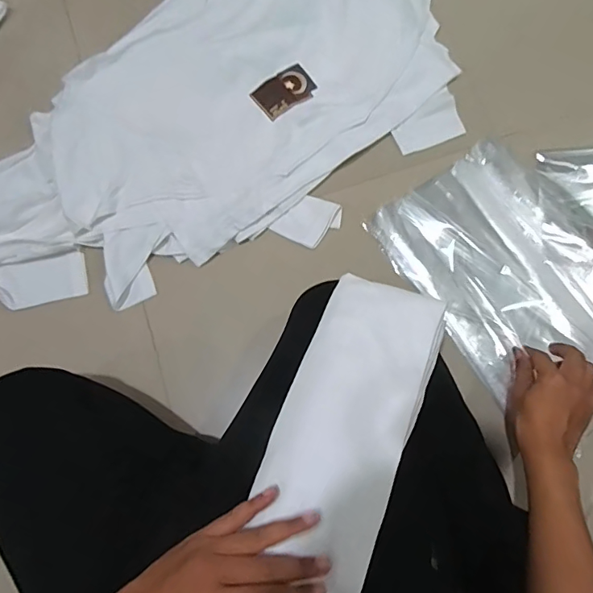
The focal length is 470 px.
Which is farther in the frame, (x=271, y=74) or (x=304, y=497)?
(x=271, y=74)

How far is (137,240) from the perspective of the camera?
0.710 metres

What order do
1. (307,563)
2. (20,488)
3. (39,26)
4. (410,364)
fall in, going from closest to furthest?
(307,563)
(410,364)
(20,488)
(39,26)

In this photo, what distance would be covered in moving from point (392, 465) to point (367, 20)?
67.9 cm

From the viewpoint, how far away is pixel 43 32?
0.848 metres

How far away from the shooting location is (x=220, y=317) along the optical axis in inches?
29.47

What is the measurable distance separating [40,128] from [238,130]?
12.39 inches

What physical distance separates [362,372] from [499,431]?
284mm

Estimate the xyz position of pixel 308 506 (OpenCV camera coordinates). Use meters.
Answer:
(0.011, 0.184, 0.409)

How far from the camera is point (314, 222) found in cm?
70.6

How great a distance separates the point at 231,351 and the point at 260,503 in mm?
360

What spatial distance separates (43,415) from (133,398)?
10.3 centimetres

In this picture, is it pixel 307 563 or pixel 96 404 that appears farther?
pixel 96 404

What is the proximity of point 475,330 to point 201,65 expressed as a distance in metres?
0.575

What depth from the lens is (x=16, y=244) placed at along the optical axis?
72.5cm

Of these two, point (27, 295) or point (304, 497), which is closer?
point (304, 497)

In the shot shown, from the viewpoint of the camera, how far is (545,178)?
704mm

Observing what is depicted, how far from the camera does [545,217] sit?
678 millimetres

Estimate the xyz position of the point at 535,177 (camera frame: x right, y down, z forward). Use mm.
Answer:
(361, -179, 703)

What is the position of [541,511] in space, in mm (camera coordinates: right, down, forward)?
(250, 219, 467)

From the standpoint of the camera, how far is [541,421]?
51.5 cm

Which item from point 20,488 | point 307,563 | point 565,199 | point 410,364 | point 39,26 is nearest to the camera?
point 307,563

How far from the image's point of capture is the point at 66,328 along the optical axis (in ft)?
2.340
